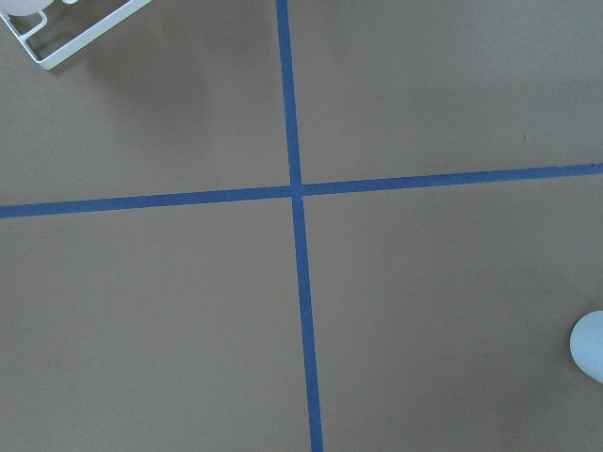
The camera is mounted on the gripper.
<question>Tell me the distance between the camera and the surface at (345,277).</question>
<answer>376 mm.</answer>
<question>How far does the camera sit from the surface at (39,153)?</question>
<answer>370 mm.</answer>
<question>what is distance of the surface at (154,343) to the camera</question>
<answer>366 mm.</answer>
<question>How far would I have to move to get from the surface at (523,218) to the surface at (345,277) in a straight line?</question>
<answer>165 mm.</answer>
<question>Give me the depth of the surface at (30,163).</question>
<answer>370 mm.</answer>
